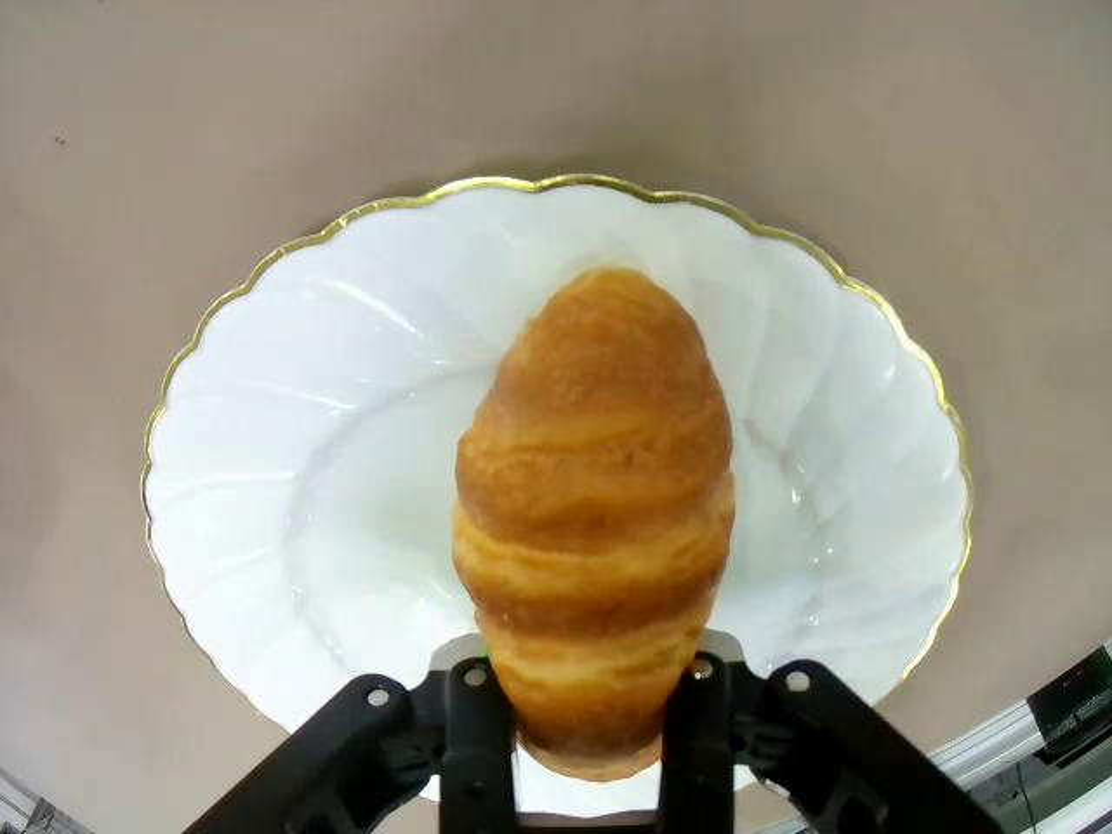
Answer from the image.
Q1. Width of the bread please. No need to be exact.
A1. 5 cm

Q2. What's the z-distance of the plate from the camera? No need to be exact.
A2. 13 cm

